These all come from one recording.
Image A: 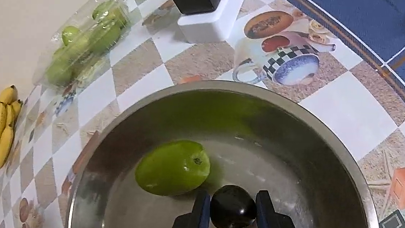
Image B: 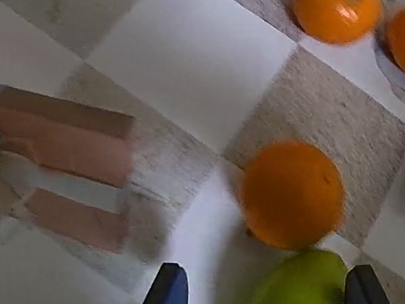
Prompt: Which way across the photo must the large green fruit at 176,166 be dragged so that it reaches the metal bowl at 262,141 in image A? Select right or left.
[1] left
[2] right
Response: [2] right

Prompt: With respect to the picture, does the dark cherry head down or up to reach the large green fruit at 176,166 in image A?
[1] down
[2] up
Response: [2] up

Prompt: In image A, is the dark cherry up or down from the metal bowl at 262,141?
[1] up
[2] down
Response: [2] down

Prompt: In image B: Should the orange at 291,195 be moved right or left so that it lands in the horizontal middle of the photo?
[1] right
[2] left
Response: [2] left

